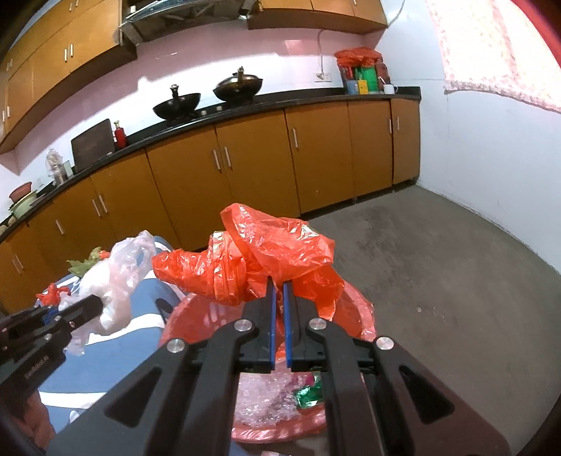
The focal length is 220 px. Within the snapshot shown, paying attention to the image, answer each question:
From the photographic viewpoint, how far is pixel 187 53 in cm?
109.3

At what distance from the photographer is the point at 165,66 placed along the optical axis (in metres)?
1.088

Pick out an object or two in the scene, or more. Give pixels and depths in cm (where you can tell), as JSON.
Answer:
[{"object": "crumpled red plastic bag", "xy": [259, 260], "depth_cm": 11.7}, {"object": "red-lined trash bin", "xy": [345, 325]}, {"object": "clear bag", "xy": [114, 281]}]

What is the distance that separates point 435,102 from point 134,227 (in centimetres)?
217.7

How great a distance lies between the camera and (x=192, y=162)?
3.290 feet

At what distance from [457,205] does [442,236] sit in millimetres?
513

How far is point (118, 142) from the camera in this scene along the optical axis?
45.38 inches

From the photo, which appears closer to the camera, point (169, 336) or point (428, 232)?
point (169, 336)

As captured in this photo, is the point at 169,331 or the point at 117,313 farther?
the point at 169,331

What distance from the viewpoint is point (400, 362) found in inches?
2.13

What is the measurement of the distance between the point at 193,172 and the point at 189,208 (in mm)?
197

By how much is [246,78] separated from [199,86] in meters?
0.498

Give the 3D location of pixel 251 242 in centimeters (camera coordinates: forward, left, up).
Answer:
(12.2, 1.6, -0.8)

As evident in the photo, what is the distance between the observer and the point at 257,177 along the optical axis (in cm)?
115.6

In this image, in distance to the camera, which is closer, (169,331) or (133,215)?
(169,331)

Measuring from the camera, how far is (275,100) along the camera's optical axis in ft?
4.810

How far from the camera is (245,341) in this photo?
7.3 cm

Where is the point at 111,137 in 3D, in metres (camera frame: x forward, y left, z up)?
(1.141, 1.252, 0.673)
